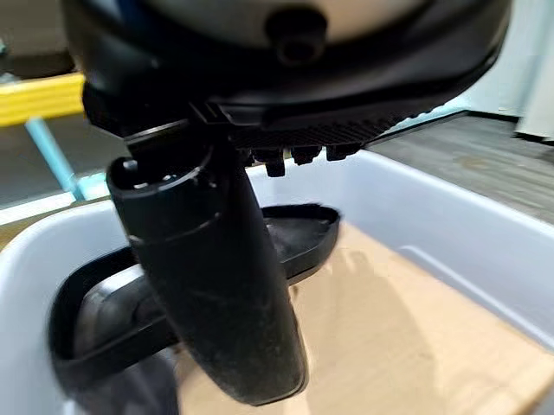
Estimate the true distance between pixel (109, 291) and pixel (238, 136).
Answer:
11.7 inches.
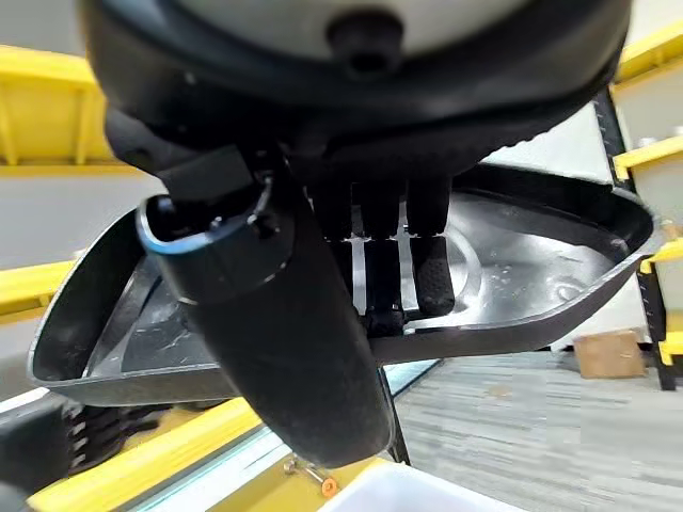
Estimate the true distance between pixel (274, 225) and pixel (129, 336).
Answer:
7.6 inches.
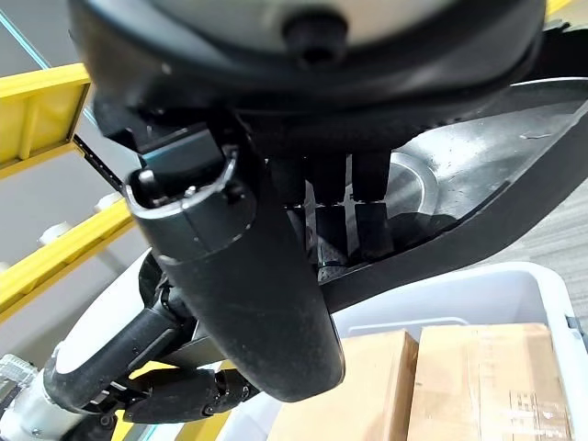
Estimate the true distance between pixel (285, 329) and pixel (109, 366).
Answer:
6.1 inches.
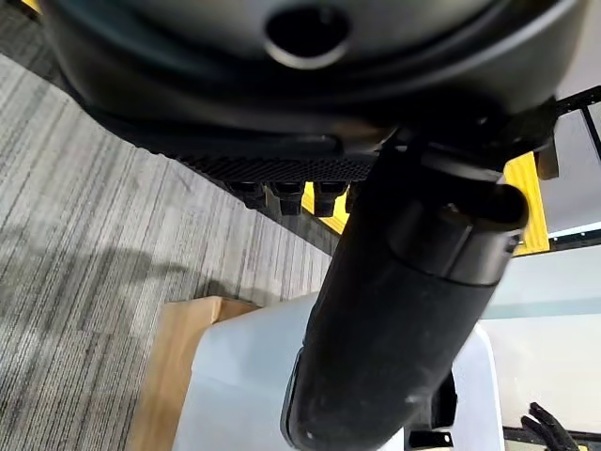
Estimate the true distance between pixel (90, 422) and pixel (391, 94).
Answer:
22.1 inches.
